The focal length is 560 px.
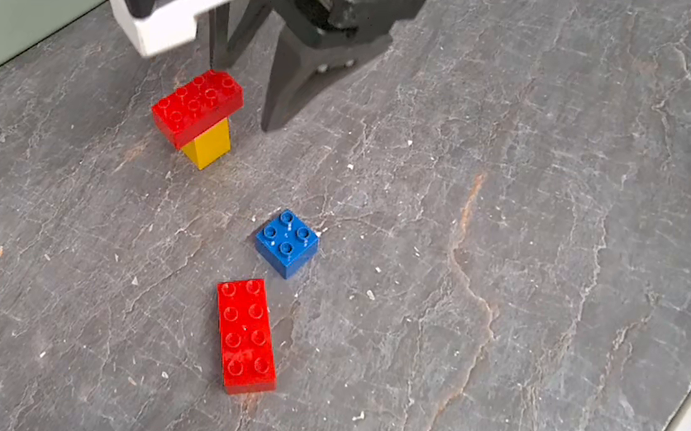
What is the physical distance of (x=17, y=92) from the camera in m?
0.449

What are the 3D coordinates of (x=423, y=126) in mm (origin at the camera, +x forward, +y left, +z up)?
(469, -56, 68)

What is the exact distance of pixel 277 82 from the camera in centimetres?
29.0

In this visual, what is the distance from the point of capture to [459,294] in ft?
1.315

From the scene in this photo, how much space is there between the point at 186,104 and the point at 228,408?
0.194m

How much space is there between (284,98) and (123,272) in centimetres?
17.9

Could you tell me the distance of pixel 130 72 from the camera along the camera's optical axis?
18.58 inches

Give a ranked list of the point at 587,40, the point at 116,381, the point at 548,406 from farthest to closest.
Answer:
the point at 587,40
the point at 548,406
the point at 116,381

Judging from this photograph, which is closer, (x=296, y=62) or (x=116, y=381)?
(x=296, y=62)

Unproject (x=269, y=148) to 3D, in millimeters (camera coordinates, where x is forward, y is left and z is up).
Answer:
(445, 63, 51)

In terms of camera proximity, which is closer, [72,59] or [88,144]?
[88,144]

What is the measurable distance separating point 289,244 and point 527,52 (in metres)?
0.275

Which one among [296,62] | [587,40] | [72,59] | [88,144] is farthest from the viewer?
[587,40]

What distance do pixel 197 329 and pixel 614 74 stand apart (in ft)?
1.257

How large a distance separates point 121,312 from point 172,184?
0.340ft

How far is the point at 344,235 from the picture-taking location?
0.413m

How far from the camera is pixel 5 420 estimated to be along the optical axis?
0.319 meters

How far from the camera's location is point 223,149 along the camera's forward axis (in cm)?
43.1

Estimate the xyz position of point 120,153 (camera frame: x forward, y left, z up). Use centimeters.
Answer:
(42.7, 18.5, 4.8)

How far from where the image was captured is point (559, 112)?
0.488m

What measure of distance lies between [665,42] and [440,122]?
0.670ft

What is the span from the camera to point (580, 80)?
1.659 feet

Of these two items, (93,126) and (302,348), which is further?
(93,126)
